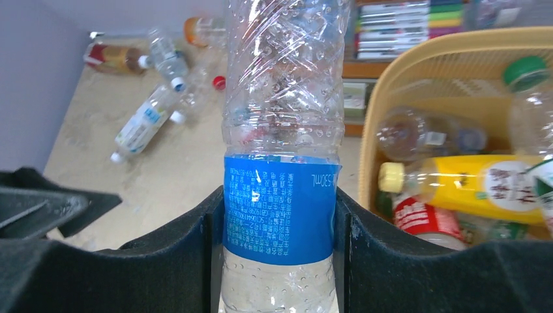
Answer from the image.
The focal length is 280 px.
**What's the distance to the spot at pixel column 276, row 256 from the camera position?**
It's roughly 10.3 cm from the lens.

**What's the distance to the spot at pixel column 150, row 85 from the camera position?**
It's roughly 72.0 cm from the lens.

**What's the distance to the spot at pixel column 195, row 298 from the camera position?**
It's roughly 8.7 cm from the lens.

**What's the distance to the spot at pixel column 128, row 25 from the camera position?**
It's roughly 77.1 cm from the lens.

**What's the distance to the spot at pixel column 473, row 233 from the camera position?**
It's roughly 33.5 cm from the lens.

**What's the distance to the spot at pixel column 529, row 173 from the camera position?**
It's roughly 22.4 cm from the lens.

